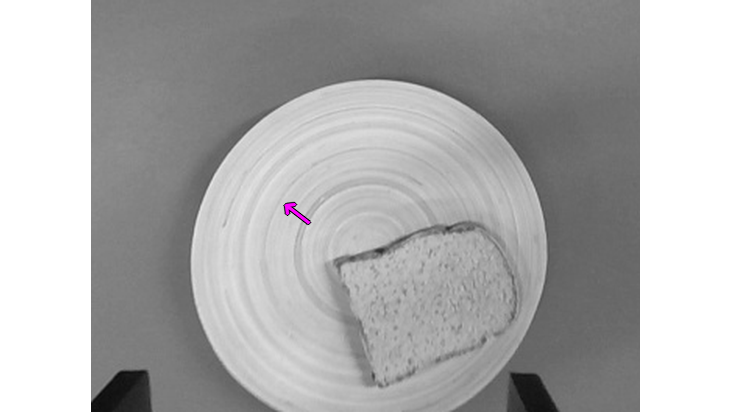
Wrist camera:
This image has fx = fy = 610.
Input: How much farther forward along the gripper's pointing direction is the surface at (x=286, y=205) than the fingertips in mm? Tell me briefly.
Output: About 358 mm, forward only.
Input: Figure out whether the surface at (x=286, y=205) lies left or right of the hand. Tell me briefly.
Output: Confirmed: left.
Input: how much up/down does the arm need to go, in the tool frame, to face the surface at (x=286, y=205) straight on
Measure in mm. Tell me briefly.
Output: About 9 mm up.
